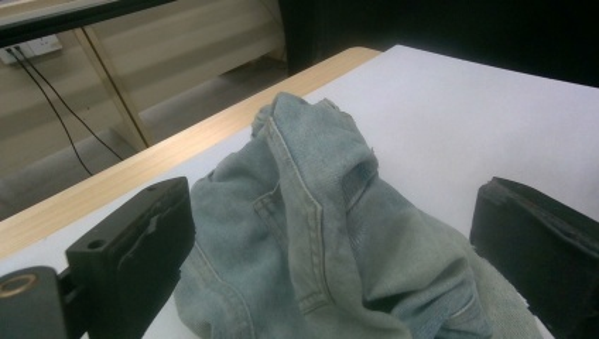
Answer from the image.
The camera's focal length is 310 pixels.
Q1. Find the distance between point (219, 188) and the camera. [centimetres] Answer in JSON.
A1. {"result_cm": 24.3}

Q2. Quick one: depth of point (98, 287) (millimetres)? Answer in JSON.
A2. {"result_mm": 59}

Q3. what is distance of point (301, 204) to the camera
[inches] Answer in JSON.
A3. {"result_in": 6.1}

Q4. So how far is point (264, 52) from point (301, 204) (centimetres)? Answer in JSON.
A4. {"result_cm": 175.3}

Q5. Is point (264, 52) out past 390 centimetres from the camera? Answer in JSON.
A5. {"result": false}

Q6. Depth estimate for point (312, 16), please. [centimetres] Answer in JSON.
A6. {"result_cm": 131.7}

